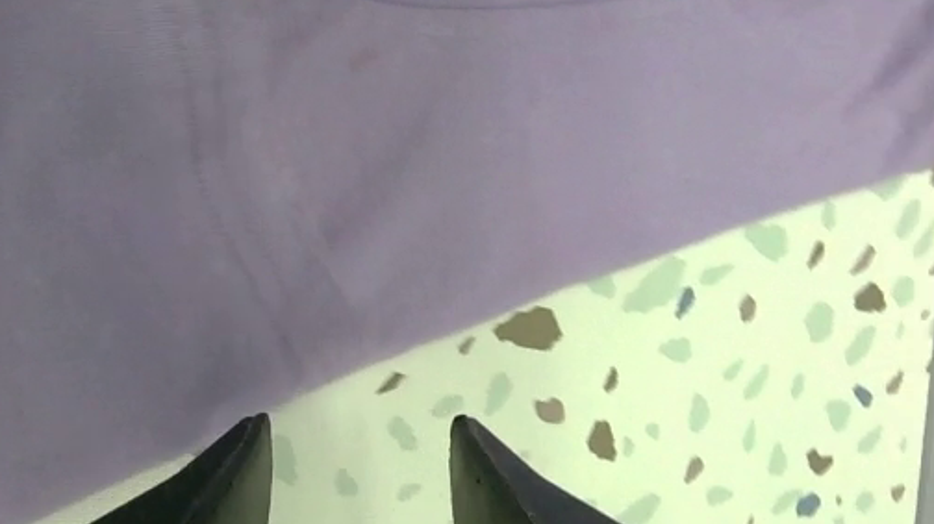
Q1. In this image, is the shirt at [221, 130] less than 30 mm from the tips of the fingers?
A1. nope

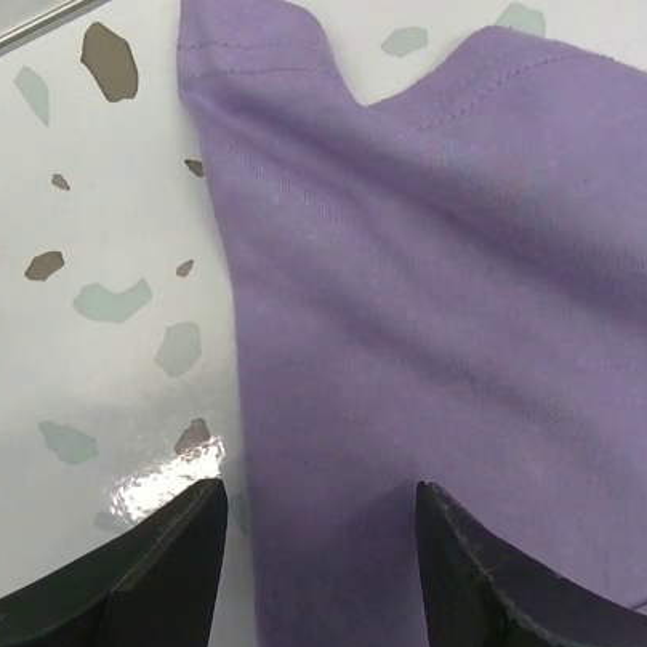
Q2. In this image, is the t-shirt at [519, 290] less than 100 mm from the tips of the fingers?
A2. yep

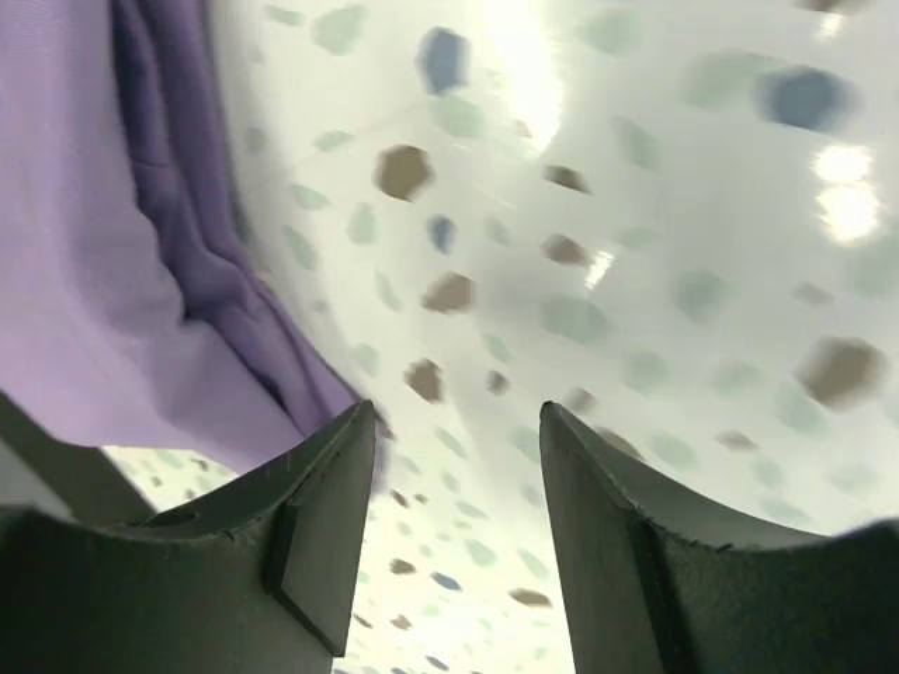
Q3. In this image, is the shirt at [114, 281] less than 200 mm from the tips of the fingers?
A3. yep

